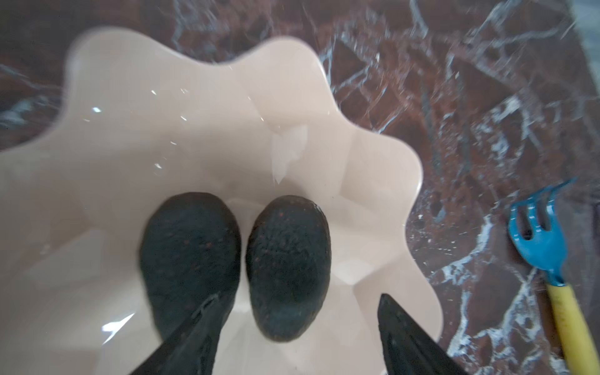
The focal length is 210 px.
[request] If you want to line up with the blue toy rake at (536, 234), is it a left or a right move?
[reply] Right.
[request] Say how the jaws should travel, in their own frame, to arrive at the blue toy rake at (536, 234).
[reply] Right by 275 mm, down by 66 mm, forward by 128 mm.
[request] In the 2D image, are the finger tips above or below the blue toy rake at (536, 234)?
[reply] Below.
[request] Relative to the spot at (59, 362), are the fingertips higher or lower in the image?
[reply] Higher.
